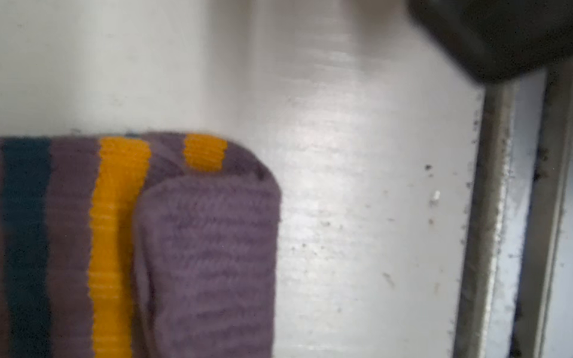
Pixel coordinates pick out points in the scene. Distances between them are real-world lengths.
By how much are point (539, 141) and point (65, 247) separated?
0.121 metres

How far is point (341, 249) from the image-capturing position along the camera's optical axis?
0.348ft

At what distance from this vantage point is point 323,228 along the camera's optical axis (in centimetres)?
10.4

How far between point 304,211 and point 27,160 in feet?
0.211

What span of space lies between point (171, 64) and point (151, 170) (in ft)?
0.078

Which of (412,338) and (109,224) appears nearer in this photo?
(109,224)

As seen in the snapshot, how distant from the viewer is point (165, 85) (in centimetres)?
9.1

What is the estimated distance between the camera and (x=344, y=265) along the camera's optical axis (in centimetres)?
10.7

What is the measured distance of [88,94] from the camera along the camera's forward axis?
0.283ft

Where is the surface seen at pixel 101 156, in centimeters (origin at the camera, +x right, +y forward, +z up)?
(-4.1, 8.3, 0.4)

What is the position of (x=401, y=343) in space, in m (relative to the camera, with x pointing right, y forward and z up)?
(0.030, 0.113, -0.042)

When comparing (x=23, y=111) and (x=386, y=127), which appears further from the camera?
(x=386, y=127)

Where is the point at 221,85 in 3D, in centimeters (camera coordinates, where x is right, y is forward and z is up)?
(-1.6, 9.4, 2.1)

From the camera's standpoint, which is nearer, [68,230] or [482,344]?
[68,230]

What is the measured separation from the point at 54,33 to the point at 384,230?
0.092 meters

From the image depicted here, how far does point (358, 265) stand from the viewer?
10.8 cm

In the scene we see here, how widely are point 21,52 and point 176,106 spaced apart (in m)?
0.036

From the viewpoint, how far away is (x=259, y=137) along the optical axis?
0.097 metres

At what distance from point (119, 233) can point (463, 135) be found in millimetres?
90

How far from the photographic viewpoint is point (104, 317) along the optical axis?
0.277 feet

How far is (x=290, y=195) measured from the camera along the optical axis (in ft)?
0.331
